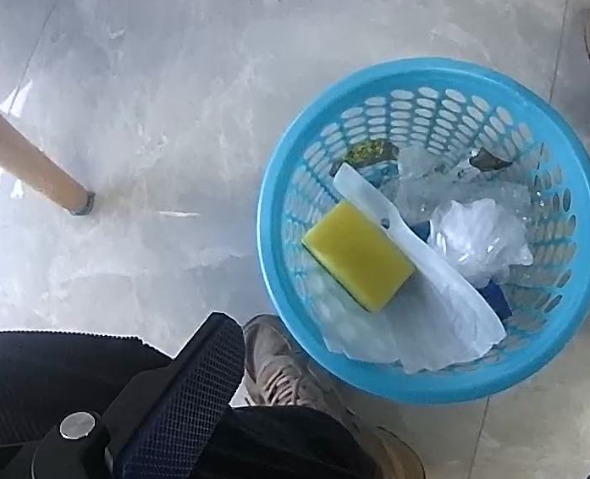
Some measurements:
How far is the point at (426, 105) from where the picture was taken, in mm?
454 millimetres, roughly.

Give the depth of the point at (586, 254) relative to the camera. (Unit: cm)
Roughly 37.2 centimetres from the viewpoint.

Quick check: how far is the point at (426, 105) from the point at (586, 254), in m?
About 0.197 metres apart.

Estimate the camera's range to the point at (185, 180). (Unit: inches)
The point at (185, 180) sits about 26.8 inches away.

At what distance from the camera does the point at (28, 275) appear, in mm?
About 705 millimetres.

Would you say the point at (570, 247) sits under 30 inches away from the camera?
yes

